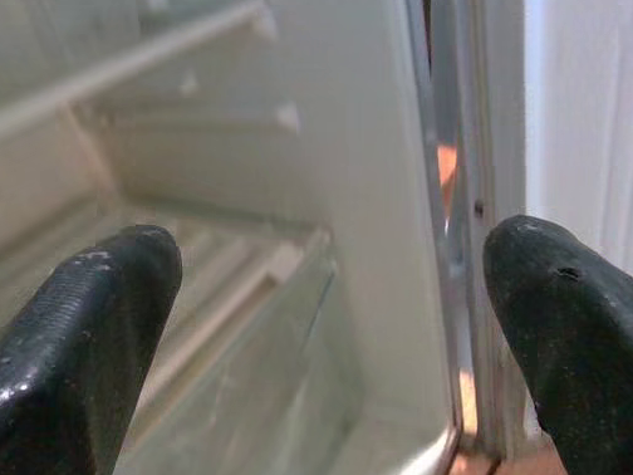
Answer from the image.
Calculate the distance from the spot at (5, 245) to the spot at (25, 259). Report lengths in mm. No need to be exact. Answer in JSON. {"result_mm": 26}
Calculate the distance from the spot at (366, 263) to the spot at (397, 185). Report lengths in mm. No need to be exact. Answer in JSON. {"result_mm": 82}
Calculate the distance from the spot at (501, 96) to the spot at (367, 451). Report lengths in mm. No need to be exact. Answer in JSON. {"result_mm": 341}
